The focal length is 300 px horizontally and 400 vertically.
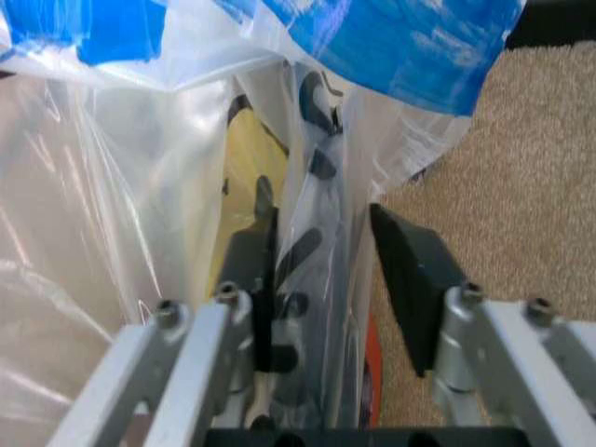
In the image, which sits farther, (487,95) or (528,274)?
(487,95)

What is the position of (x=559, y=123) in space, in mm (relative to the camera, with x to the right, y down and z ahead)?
(271, -78, 307)

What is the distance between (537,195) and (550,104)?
80mm

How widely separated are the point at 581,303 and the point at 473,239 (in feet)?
0.297

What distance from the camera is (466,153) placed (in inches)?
13.36

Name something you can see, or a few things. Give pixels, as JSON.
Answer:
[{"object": "bag", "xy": [139, 232]}]

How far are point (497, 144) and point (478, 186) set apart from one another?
0.042 meters

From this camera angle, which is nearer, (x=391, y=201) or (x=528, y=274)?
(x=528, y=274)

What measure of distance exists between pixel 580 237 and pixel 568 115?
0.100m

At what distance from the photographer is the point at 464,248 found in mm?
311

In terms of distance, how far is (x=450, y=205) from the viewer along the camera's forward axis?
0.330 metres

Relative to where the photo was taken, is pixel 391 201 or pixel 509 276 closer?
pixel 509 276

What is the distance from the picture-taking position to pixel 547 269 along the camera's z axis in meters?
0.276

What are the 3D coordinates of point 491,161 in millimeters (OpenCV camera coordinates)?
(212, -51, 325)

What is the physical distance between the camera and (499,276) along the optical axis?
29.1 centimetres

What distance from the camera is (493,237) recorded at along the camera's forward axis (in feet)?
0.993

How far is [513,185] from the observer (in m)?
0.309

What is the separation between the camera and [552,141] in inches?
12.02
